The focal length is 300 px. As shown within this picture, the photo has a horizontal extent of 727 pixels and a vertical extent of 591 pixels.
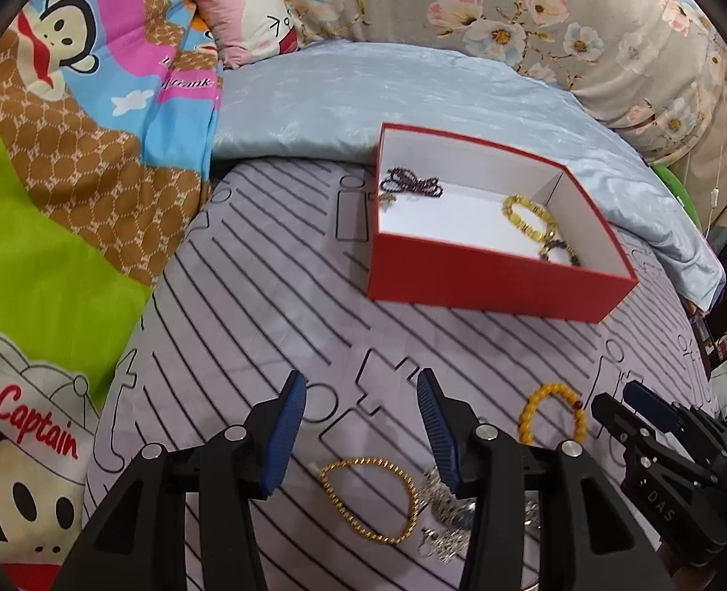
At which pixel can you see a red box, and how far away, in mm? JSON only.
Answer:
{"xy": [486, 278], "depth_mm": 186}

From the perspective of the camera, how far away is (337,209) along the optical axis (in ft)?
0.908

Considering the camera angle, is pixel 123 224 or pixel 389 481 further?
pixel 123 224

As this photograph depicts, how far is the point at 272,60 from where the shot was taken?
1.919 ft

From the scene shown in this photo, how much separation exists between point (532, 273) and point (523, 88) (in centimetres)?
85.7

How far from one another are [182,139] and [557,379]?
0.455 metres

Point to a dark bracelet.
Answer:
[560,250]

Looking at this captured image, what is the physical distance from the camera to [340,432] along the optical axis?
0.529 feet

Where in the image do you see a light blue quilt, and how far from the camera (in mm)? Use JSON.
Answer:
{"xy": [341, 96], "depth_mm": 387}

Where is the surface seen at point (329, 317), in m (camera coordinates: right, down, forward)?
(-0.023, 0.016, 0.207)

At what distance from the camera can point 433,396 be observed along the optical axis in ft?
0.314

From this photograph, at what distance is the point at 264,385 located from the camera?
172 mm

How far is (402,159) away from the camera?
30.4 cm

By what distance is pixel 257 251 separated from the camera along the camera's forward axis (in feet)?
0.777

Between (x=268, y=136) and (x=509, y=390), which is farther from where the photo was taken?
(x=268, y=136)

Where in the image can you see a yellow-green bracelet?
(528, 216)

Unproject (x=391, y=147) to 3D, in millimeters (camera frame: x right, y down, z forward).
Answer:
(31, -160, 294)

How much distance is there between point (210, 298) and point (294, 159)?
8.22 inches

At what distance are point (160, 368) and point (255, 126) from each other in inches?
11.60

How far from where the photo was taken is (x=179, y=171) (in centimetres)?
27.7

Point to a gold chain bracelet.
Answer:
(373, 498)

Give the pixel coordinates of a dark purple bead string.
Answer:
[410, 184]

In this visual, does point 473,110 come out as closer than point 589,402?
No
